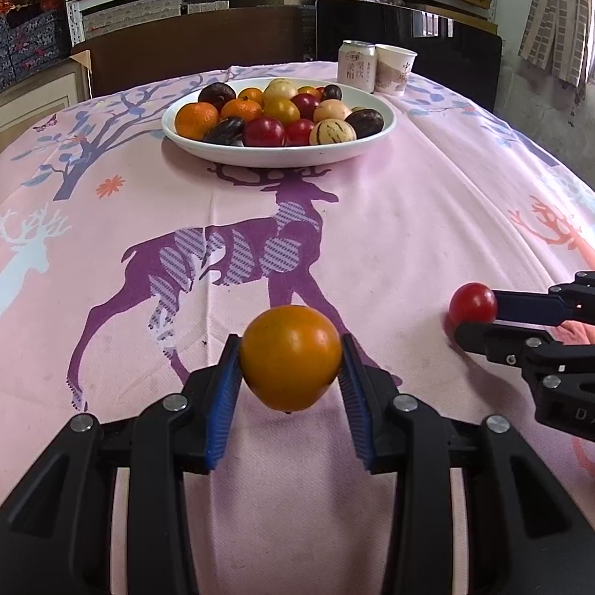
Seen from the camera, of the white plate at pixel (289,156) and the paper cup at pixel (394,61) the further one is the paper cup.
